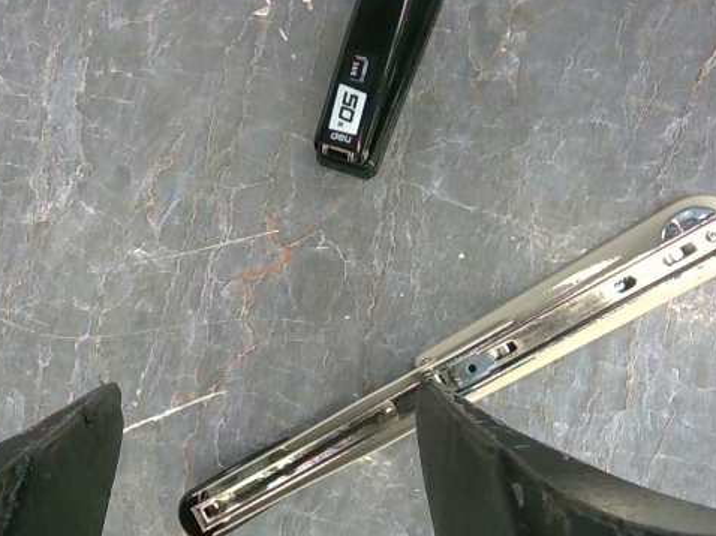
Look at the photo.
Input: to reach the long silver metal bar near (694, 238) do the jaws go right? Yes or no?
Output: Yes.
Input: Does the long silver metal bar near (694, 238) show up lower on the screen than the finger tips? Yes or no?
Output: No.
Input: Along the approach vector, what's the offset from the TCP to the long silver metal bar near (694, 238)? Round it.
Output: 11 centimeters.
